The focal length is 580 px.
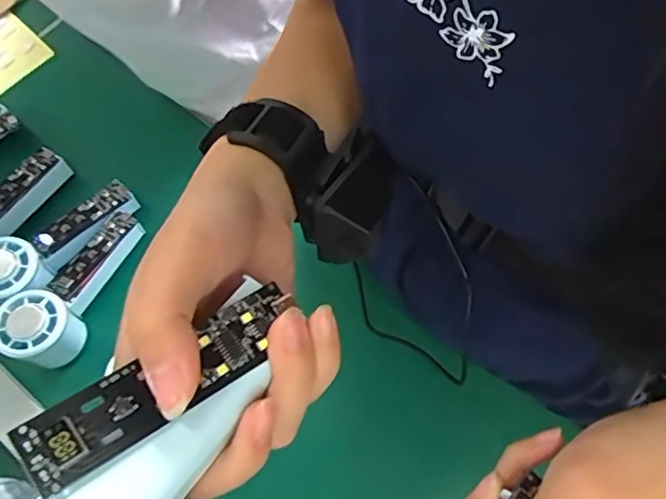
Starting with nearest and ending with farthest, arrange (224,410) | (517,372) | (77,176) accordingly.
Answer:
(224,410) < (517,372) < (77,176)

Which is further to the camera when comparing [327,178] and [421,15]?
[327,178]

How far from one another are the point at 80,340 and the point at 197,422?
0.40 meters

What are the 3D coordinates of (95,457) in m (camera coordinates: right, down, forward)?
(-0.070, 0.062, 0.184)

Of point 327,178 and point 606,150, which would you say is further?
point 327,178

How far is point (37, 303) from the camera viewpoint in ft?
1.68

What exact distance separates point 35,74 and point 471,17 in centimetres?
59.9

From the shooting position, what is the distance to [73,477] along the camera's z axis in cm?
18.2

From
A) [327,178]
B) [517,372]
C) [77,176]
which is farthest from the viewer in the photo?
[77,176]

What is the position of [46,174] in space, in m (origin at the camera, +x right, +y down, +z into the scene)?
(-0.267, -0.072, 0.580)

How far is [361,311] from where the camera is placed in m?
0.52

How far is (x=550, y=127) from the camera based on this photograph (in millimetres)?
195

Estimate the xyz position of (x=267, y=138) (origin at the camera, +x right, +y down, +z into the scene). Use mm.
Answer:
(-29, -51, 265)

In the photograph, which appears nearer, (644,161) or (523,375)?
(644,161)

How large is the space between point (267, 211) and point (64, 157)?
1.431 feet

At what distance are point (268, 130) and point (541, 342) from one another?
209 mm

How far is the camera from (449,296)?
36.2 cm

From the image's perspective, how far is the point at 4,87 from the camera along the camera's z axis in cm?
64.9

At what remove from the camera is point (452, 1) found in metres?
0.19

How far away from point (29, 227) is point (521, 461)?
51.2 cm

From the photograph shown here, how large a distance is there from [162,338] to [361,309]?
340mm

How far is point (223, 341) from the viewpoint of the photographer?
0.20 m

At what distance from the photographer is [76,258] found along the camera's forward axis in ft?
1.79
